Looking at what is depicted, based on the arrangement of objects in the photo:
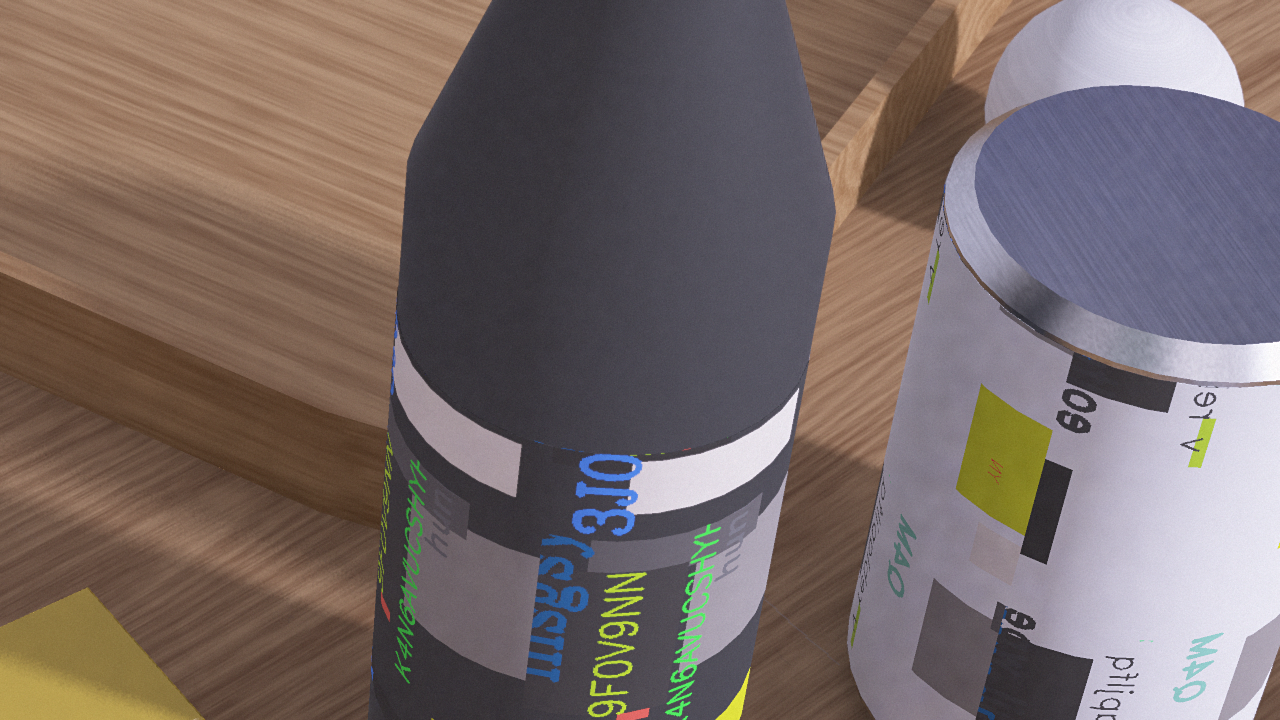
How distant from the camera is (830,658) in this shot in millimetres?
541

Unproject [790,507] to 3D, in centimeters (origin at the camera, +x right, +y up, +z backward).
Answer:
(2.9, -2.8, -57.0)

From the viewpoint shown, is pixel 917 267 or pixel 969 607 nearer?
pixel 969 607

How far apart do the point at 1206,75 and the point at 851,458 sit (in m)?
0.111

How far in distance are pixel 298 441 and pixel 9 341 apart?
64 millimetres

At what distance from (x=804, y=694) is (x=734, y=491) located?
12.2 centimetres

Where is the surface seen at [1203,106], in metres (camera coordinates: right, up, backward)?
(0.093, 0.042, -0.492)

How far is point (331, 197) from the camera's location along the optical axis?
24.47 inches

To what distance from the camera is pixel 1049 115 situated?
0.486 metres

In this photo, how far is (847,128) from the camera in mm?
622

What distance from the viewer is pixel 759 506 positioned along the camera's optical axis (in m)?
0.429

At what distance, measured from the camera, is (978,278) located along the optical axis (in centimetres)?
45.8

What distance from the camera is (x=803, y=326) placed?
1.350 ft

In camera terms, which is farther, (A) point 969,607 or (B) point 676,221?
(A) point 969,607

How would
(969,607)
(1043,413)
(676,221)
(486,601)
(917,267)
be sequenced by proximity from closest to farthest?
(676,221)
(486,601)
(1043,413)
(969,607)
(917,267)

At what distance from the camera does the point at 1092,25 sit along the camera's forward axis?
24.09 inches

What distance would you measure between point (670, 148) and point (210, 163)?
26.2 cm

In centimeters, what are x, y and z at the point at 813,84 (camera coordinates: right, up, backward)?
(3.9, 6.2, -67.1)

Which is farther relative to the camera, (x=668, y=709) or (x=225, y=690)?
(x=225, y=690)

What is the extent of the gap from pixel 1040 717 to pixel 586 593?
0.107 m

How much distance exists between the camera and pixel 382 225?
2.022 feet

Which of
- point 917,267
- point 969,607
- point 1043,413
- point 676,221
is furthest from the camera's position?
point 917,267

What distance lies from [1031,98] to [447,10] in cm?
14.3
